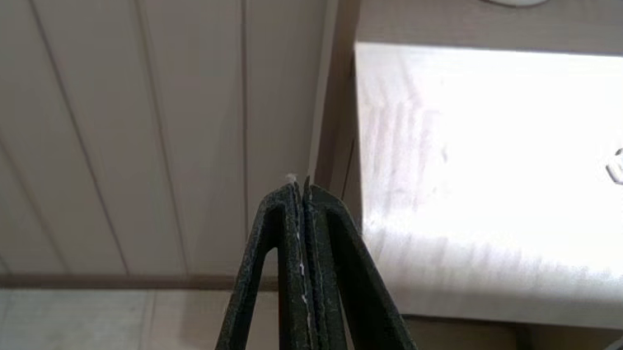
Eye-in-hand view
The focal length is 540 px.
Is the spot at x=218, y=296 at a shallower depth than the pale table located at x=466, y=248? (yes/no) No
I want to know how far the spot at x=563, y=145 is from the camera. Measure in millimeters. Looks like 389 mm.
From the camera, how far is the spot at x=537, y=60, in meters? Depth: 0.457 m.
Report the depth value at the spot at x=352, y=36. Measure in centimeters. 43.6 cm.
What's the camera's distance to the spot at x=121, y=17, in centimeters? I'd estimate 63.5 cm.
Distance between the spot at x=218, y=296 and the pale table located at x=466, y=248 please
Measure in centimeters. Just about 82.7 cm.
